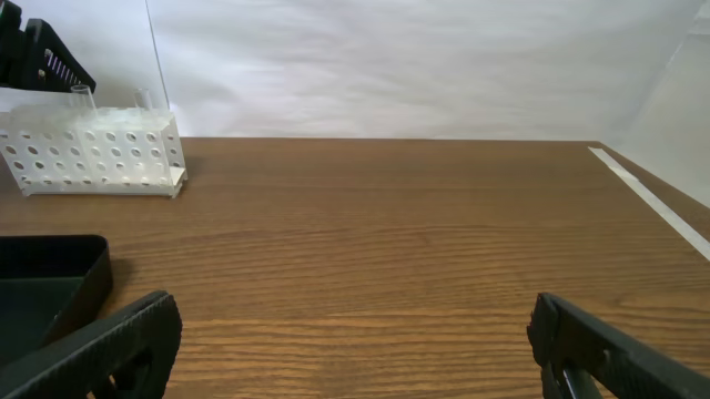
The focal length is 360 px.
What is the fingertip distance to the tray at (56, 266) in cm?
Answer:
34.4 cm
